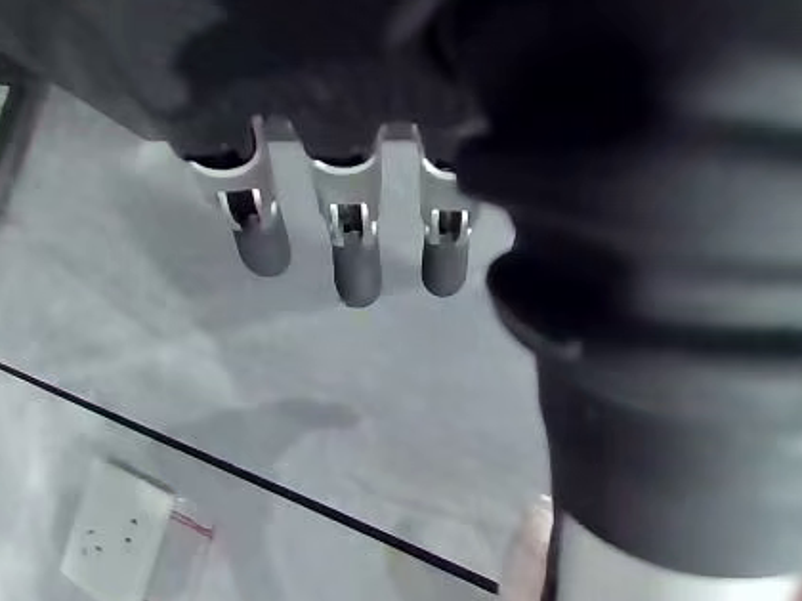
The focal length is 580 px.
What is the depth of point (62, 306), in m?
0.440
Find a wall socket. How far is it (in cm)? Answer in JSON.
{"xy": [115, 538], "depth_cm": 37.0}
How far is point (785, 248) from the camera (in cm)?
5.2
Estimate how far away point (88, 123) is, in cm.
46.4
